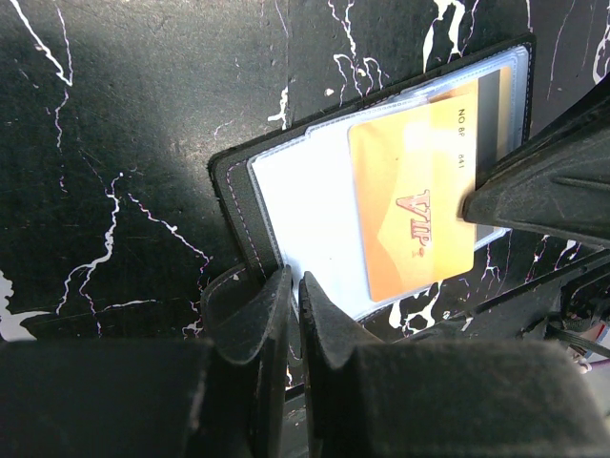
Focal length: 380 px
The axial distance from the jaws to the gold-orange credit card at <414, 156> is 0.041 m.
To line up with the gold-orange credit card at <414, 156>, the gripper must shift right.
